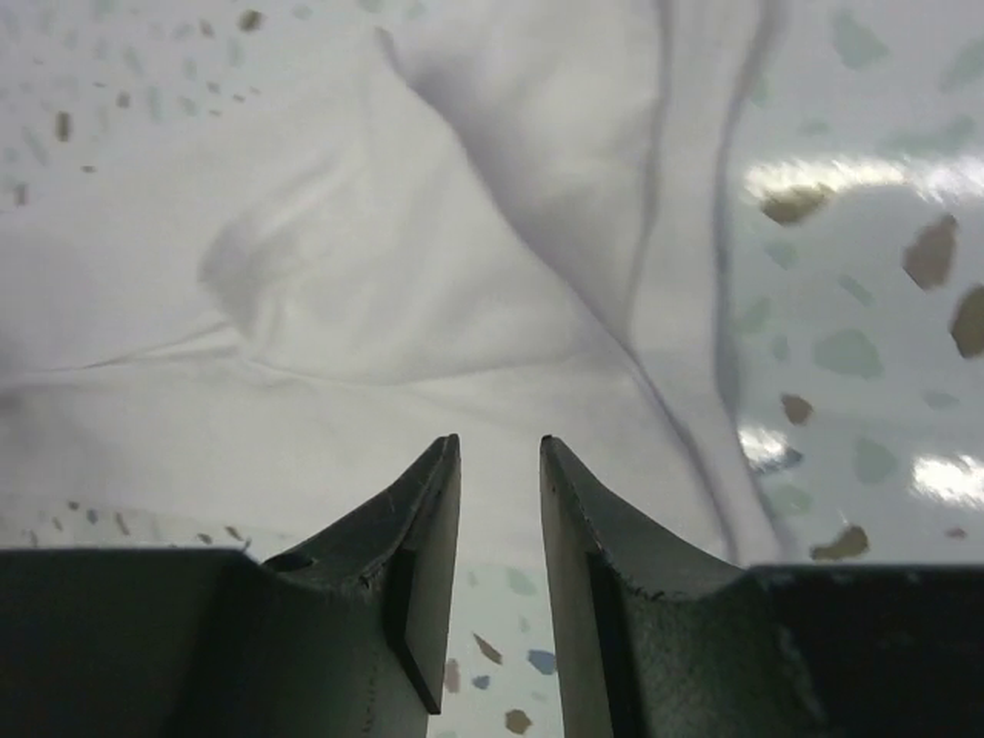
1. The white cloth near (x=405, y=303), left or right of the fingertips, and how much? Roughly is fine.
left by 4 cm
